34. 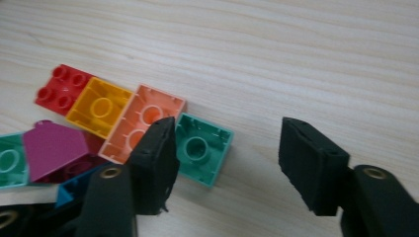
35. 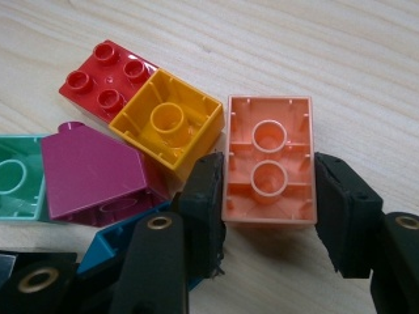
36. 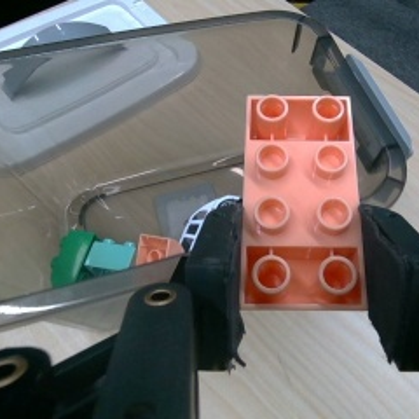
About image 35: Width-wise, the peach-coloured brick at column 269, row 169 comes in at 2.8 cm.
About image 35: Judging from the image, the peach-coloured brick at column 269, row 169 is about 4.2 cm long.
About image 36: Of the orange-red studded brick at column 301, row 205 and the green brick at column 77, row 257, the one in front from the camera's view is the orange-red studded brick.
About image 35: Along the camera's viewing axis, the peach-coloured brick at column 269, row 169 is 8.9 cm out.
